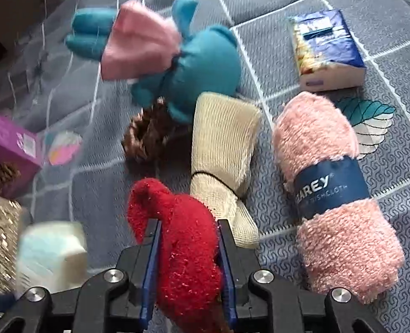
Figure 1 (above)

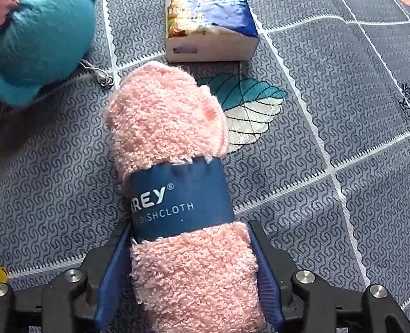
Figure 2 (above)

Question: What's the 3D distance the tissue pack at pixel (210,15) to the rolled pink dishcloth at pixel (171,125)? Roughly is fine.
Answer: distance from the tissue pack at pixel (210,15) to the rolled pink dishcloth at pixel (171,125) is roughly 0.08 metres

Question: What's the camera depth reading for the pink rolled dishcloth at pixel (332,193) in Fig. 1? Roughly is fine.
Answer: Along the camera's viewing axis, the pink rolled dishcloth at pixel (332,193) in Fig. 1 is 0.12 metres out.

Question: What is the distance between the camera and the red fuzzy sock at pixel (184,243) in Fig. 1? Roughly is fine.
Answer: Relative to the camera, the red fuzzy sock at pixel (184,243) in Fig. 1 sits at a depth of 0.11 metres.

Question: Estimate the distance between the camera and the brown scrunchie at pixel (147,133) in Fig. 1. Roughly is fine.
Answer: The brown scrunchie at pixel (147,133) in Fig. 1 appears at a camera distance of 0.22 metres.

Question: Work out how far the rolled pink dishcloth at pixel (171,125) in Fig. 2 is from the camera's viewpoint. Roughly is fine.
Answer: The camera depth at the rolled pink dishcloth at pixel (171,125) in Fig. 2 is 0.10 metres.

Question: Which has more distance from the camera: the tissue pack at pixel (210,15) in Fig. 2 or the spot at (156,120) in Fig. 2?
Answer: When the spot at (156,120) in Fig. 2 and the tissue pack at pixel (210,15) in Fig. 2 are compared by camera distance, the farther is the tissue pack at pixel (210,15) in Fig. 2.

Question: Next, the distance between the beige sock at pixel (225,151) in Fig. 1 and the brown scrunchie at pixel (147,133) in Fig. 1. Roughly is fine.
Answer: The brown scrunchie at pixel (147,133) in Fig. 1 lies at a distance from the beige sock at pixel (225,151) in Fig. 1 of about 0.09 metres.

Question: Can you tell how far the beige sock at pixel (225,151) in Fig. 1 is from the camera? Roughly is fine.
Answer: The image puts the beige sock at pixel (225,151) in Fig. 1 at a depth of 0.16 metres.

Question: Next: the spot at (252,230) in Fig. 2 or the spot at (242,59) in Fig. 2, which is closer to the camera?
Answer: Comparing the spot at (252,230) in Fig. 2 with the spot at (242,59) in Fig. 2, the nearer to the camera is the spot at (252,230) in Fig. 2.

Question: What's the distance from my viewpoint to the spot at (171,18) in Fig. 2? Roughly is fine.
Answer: The distance between the camera and the spot at (171,18) in Fig. 2 comes out to 0.13 metres.

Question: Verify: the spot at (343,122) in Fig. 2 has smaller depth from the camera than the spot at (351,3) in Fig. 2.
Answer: yes

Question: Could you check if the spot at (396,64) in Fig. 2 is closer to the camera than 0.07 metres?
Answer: no

